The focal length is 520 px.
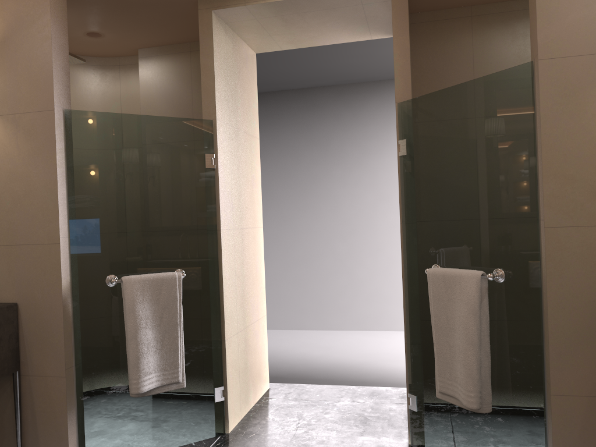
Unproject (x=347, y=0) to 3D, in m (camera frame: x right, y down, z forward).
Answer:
(0.28, -1.24, 2.88)

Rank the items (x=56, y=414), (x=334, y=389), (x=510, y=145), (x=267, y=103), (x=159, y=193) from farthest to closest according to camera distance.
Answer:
(x=159, y=193) > (x=267, y=103) > (x=510, y=145) > (x=334, y=389) > (x=56, y=414)

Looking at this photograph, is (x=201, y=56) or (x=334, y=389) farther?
(x=334, y=389)

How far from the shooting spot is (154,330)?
2654 mm

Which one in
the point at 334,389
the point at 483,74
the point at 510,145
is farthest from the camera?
the point at 510,145

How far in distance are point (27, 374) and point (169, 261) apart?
3514mm

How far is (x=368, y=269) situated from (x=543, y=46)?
373 centimetres

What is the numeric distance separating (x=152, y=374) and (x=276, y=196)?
10.9 ft

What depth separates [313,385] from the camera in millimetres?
3757

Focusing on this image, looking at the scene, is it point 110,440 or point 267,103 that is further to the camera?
point 267,103

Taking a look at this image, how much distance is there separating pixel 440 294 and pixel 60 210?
1.84 metres

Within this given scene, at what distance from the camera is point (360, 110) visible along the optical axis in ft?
18.0

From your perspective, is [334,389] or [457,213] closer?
[334,389]

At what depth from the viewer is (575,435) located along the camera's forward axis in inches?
76.9

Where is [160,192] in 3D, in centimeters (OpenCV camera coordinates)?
(-164, -36, 614)

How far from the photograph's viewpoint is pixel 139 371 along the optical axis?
2.57 metres

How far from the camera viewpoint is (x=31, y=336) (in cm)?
252

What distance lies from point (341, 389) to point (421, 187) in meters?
2.94

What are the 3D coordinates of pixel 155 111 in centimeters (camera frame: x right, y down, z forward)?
(-103, -81, 373)

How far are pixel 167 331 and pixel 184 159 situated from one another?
395 centimetres

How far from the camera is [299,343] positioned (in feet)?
16.6

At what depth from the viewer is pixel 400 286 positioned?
542 centimetres

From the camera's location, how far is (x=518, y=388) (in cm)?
481
